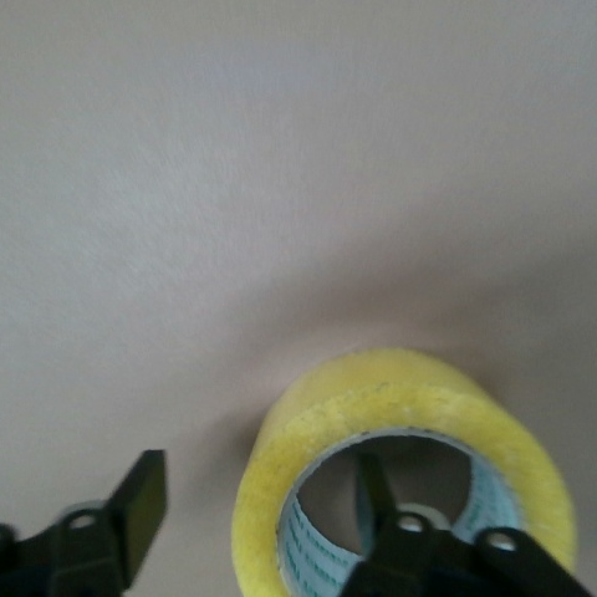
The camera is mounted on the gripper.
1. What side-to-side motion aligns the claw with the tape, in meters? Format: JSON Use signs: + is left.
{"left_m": -0.037}
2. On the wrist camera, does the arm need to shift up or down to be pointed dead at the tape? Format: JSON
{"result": "up"}
